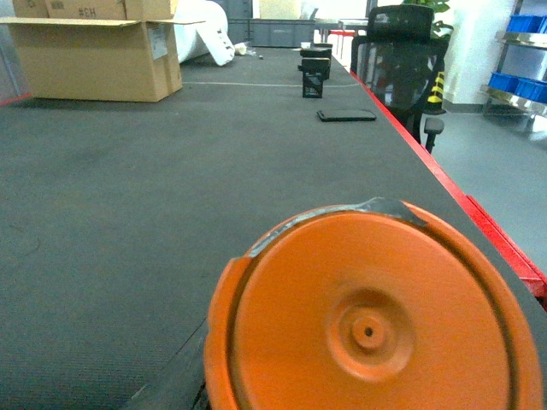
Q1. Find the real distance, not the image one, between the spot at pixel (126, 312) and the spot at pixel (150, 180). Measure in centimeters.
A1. I get 34.1 centimeters.

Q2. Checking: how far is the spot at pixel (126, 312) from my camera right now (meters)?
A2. It's 0.378 meters away.

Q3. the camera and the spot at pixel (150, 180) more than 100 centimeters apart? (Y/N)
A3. N

